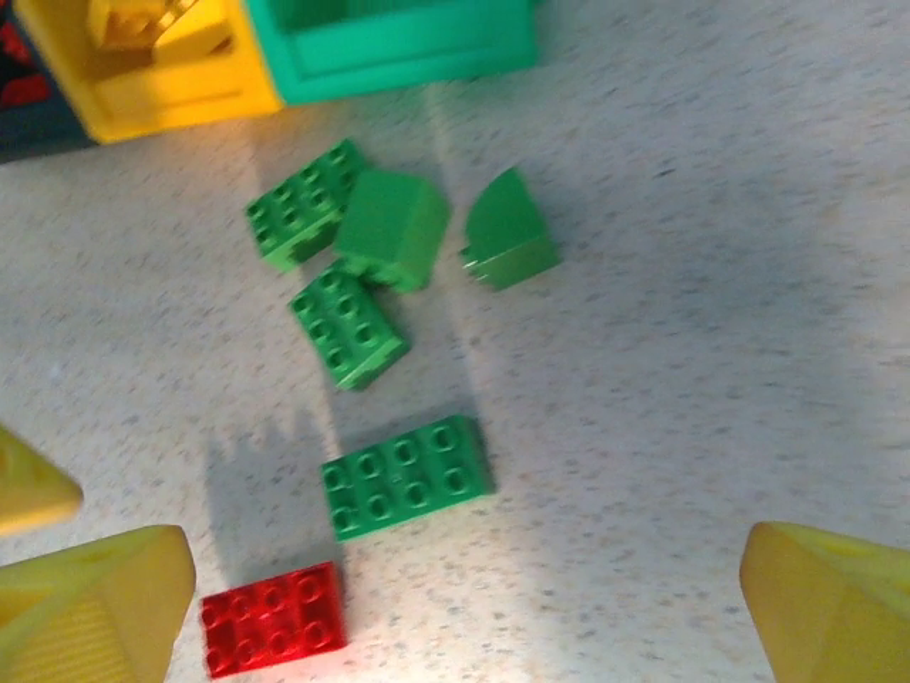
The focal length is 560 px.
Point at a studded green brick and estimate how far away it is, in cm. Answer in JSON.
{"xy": [431, 468], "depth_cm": 20.8}
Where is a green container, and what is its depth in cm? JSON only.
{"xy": [330, 49], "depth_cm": 24.0}
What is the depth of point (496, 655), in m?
0.204
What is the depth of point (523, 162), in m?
0.244
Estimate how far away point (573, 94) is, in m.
0.243
